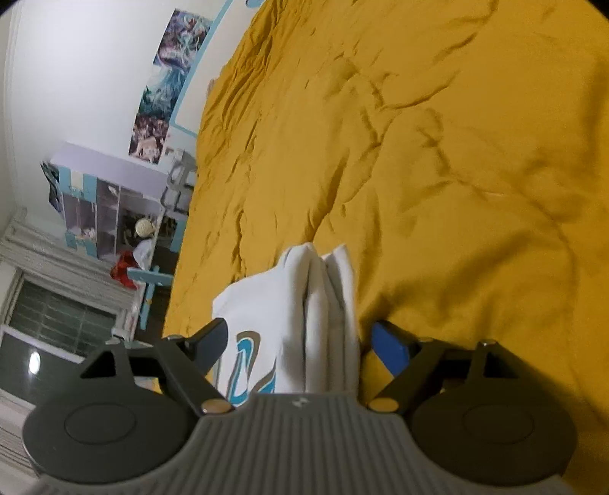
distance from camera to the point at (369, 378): 133 millimetres
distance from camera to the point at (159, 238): 2339 millimetres
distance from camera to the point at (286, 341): 134 millimetres
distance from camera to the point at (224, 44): 1400 millimetres
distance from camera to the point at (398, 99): 192 millimetres
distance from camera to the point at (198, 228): 1184 millimetres
